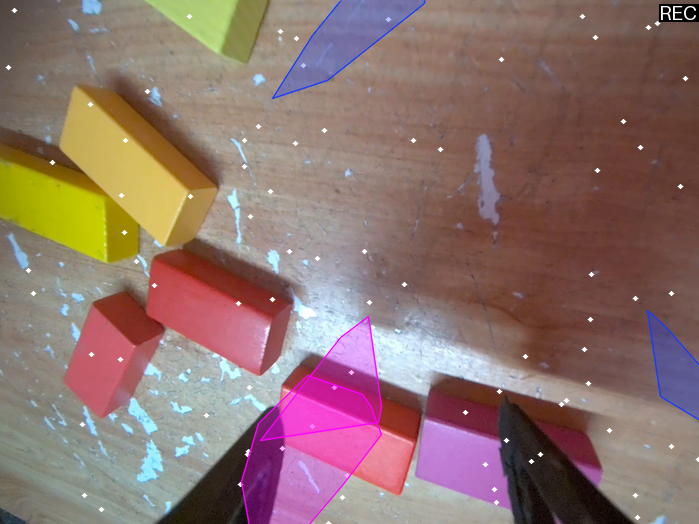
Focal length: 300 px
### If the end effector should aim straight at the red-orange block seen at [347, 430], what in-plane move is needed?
Left by 19 mm and down by 27 mm.

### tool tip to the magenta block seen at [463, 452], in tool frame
Right by 26 mm, down by 23 mm and forward by 5 mm.

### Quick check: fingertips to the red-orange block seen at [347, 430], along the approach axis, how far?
16 mm.

